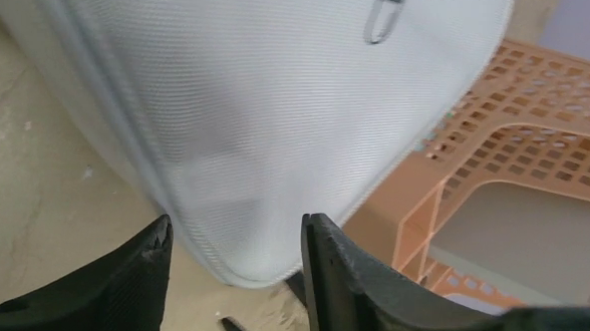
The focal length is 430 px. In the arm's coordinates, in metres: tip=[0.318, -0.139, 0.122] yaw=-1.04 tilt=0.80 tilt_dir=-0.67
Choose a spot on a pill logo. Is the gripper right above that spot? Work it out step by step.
Pill logo: pixel (387, 7)
Going straight down, the gripper lands at: (211, 197)
Gap right in the image ≈ 0.093 m
Gap up in the image ≈ 0.054 m
Image right, in the arm's axes = (cos(yaw), sin(yaw)) = (cos(-1.04), sin(-1.04)) = (0.506, -0.862)
Image up, in the arm's axes = (-sin(yaw), cos(yaw)) = (0.862, 0.506)
Move = gap right × image right + gap up × image up = 0.093 × (0.506, -0.862) + 0.054 × (0.862, 0.506) = (0.094, -0.053) m
Target = tip + move = (0.318, -0.139) + (0.094, -0.053) = (0.412, -0.192) m
Length of the move = √(0.094² + (-0.053)²) = 0.108 m
Lined up (within 0.02 m)? 0.108 ≥ 0.02, so no
